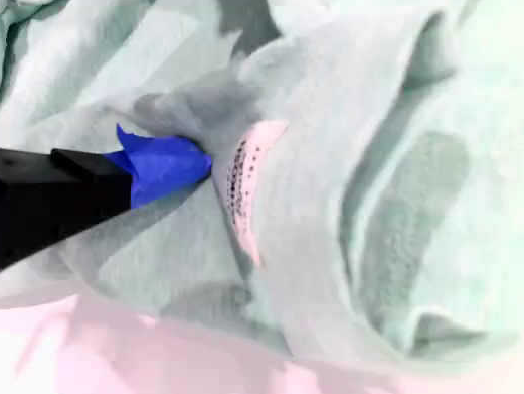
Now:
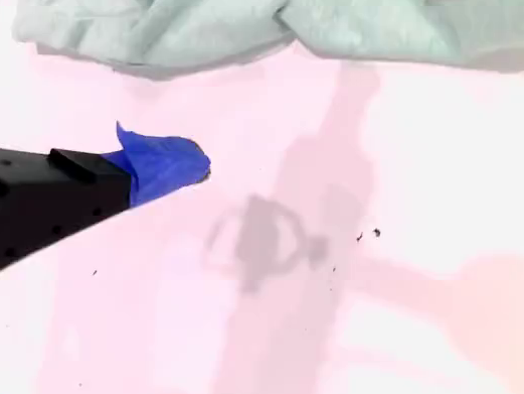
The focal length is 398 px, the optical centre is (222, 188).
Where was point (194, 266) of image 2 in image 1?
out of view
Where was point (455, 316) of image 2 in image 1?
out of view
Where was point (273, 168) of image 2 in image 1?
out of view
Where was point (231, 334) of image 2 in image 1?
out of view
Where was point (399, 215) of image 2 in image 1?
out of view
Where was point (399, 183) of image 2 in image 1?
out of view
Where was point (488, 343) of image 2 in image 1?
out of view
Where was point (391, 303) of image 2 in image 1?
out of view
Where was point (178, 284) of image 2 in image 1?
out of view
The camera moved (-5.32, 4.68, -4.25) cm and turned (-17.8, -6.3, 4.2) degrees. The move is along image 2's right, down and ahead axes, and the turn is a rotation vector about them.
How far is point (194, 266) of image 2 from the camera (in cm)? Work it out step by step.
Match in image 1: out of view, so can't triangulate
Depth by eye: about 21.9 cm
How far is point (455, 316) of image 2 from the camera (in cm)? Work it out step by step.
Match in image 1: out of view, so can't triangulate
Depth by eye: about 13.8 cm
